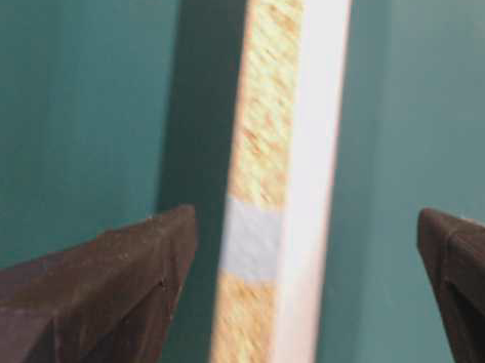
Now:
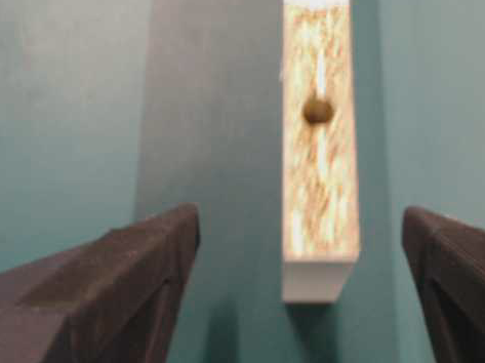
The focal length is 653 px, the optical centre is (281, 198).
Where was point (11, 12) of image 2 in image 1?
out of view
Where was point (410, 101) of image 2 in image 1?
out of view
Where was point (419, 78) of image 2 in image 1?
out of view
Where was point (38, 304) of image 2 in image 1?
on the gripper
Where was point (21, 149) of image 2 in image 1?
out of view
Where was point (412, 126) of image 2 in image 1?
out of view
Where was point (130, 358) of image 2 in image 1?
on the gripper
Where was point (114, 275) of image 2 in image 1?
on the gripper
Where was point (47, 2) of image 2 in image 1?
out of view
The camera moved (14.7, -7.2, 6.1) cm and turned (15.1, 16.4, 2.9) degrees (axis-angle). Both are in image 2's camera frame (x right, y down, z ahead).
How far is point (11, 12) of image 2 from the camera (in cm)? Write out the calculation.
Same point in image 1: out of view, so can't triangulate
Estimated depth ~ 20.1 cm
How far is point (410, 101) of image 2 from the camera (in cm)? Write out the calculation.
Same point in image 1: out of view, so can't triangulate
Estimated depth ~ 19.4 cm
